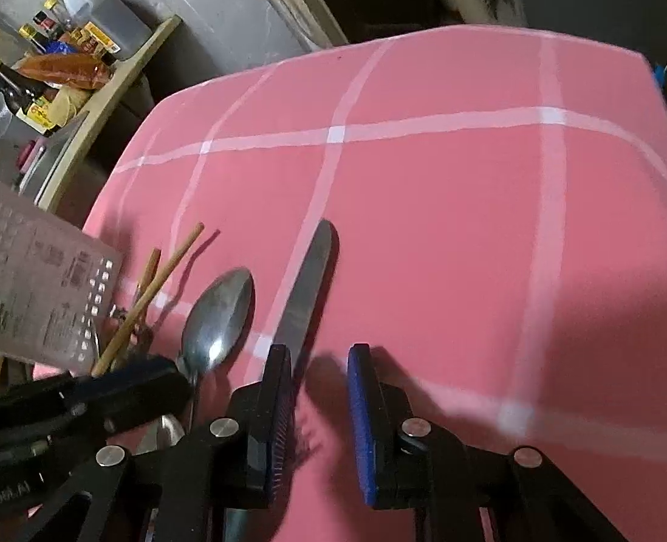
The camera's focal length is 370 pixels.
Prompt: Estimate the distance that separates pixel (213, 322) and pixel (450, 302).
1. 4 in 2. 7 in
Response: 1.

Prompt: I want to know how far pixel (213, 322) is from the camera.
1. 4 in 2. 1 in 3. 2 in 4. 6 in
Response: 4.

Prompt: What's nearer the camera in this picture, pixel (450, 302) or pixel (402, 164)?
1. pixel (402, 164) 2. pixel (450, 302)
Response: 2.

Prompt: How far away does pixel (98, 428) sit from the point where this was shot in inches? Round it.
Response: 4 in

Prompt: What distance is pixel (112, 148) from the camera at?
1. 16 in 2. 58 in 3. 25 in 4. 38 in
Response: 3.

Prompt: From pixel (98, 428), how far is pixel (308, 99)?
1. 3 in 2. 7 in
Response: 2.

